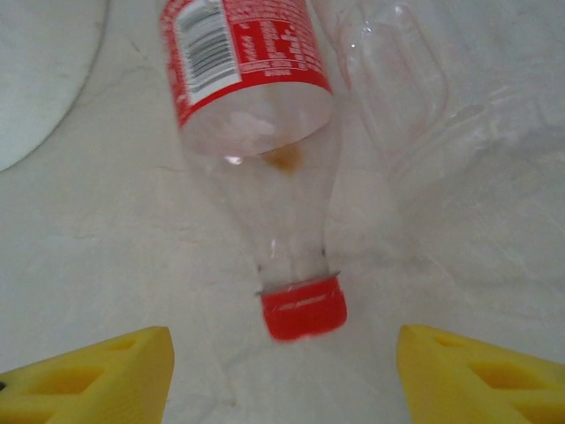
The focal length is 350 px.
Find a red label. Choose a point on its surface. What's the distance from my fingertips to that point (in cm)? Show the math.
Where the fingertips would meet: at (283, 344), depth ≈ 9.3 cm
Red label: at (228, 46), depth ≈ 11.0 cm
Ahead = object depth − fingertip depth = 11.0 − 9.3 = 1.7 cm
Right of the fingertips ≈ -1.7 cm
Down from the fingertips ≈ -8.8 cm
Straight-line distance = √(ahead² + right² + down²) = √(1.7² + (-1.7)² + (-8.8)²) = 9.1 cm
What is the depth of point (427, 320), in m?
0.14
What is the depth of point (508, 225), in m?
0.14
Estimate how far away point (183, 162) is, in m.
0.18
